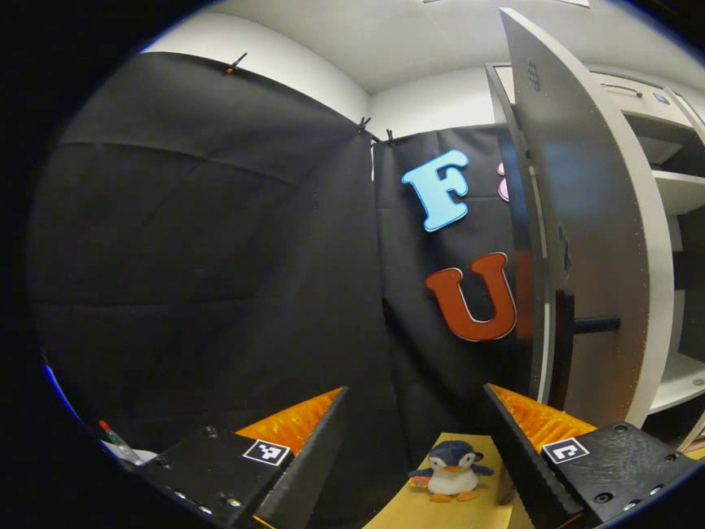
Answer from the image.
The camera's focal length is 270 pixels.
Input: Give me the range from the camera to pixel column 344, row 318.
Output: approximately 87.7 cm
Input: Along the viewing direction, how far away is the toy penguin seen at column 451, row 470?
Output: approximately 39.7 cm
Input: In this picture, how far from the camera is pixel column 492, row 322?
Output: approximately 80.6 cm
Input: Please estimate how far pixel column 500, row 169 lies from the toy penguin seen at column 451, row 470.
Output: approximately 112.2 cm
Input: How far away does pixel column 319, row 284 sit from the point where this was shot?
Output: approximately 81.2 cm
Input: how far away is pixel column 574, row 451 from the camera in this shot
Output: approximately 4.0 cm
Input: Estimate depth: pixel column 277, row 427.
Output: approximately 9.7 cm
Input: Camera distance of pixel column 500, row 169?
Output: approximately 83.5 cm
